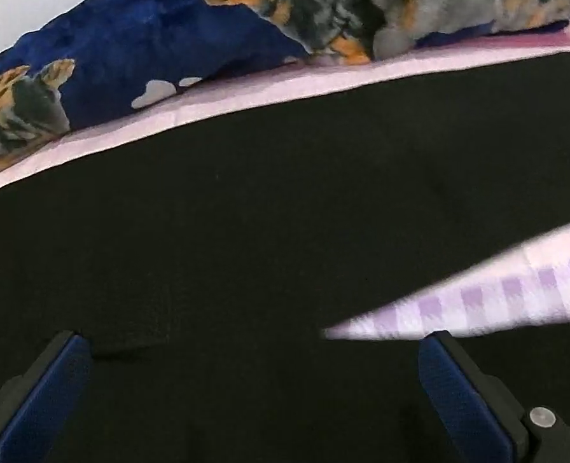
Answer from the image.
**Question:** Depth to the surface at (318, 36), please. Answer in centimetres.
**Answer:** It's about 31.9 centimetres away.

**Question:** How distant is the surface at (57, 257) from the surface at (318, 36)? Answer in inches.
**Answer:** That's roughly 11.4 inches.

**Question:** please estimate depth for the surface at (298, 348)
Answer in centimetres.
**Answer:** About 20.2 centimetres from the camera.

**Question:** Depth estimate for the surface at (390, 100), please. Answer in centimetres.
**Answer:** Somewhere near 30.6 centimetres.

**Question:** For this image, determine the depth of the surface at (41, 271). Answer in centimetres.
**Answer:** That's 26.2 centimetres.

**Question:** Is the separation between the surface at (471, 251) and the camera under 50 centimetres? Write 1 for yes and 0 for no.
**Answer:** 1

